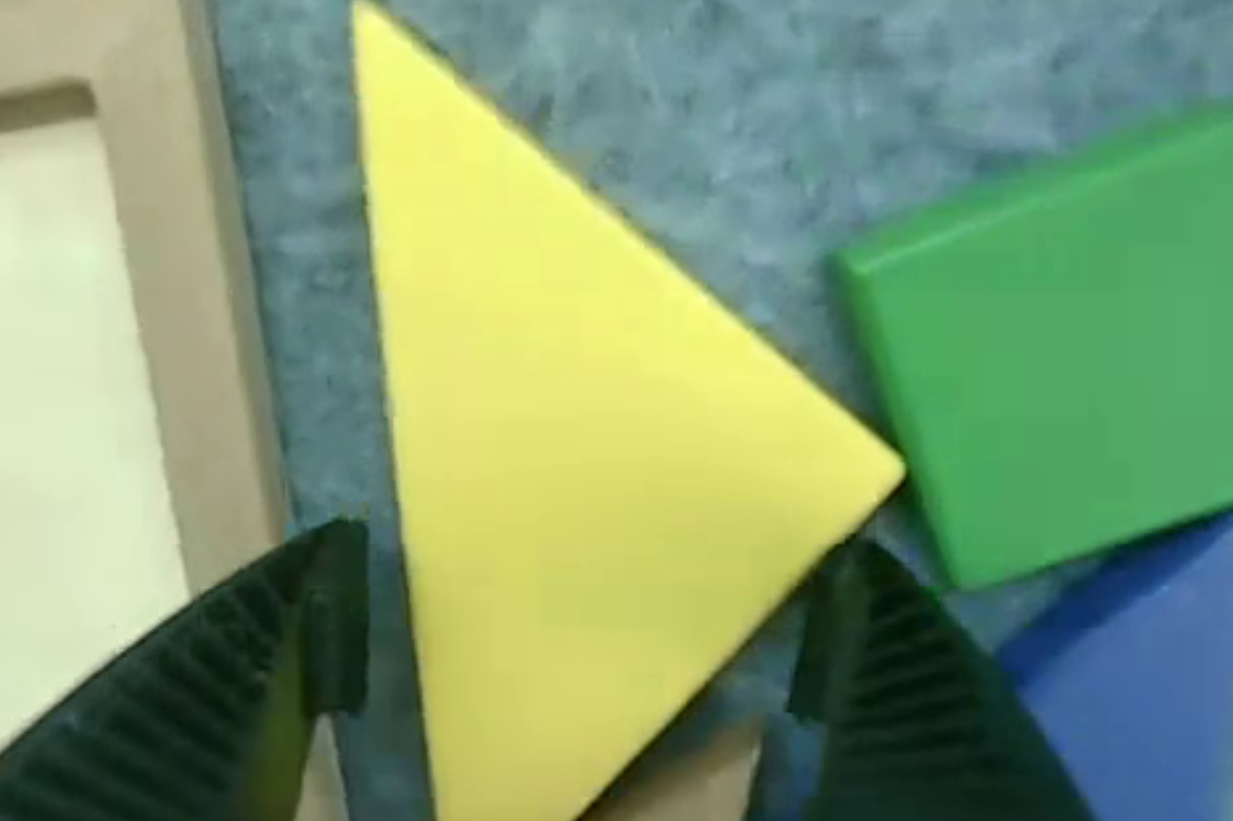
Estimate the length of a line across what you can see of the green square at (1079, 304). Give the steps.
Physical size ≈ 3.5 cm
Edges: (1037, 169), (1150, 531)
Apparent size = √((1150 − 1037)² + (531 − 169)²) = 379 px
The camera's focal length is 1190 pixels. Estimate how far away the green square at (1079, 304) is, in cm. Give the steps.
Depth = focal length × physical size / apparent size = 1190 × 3.5 / 379 = 11.0 cm
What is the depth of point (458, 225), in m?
0.110
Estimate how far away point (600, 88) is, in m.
0.115
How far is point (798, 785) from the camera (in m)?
0.128
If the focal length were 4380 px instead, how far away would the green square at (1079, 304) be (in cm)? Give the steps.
Depth = focal length × physical size / apparent size = 4380 × 3.5 / 379 = 40.4 cm
